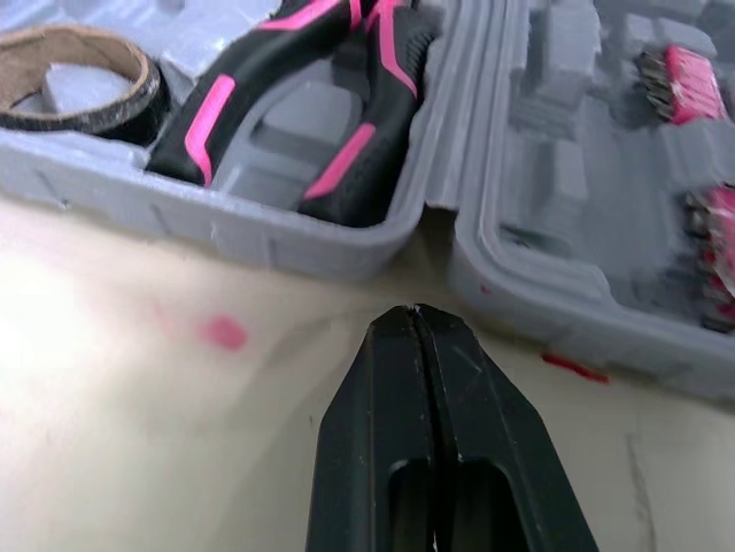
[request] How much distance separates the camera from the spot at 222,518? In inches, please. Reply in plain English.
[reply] I'd estimate 3.0 inches.
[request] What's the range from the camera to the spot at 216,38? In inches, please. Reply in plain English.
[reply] It's about 5.3 inches away.
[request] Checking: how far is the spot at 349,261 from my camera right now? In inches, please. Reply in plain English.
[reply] Roughly 3.8 inches.
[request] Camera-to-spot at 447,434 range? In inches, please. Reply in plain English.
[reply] Roughly 2.4 inches.
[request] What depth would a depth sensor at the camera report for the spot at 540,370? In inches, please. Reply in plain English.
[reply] Around 4.0 inches.
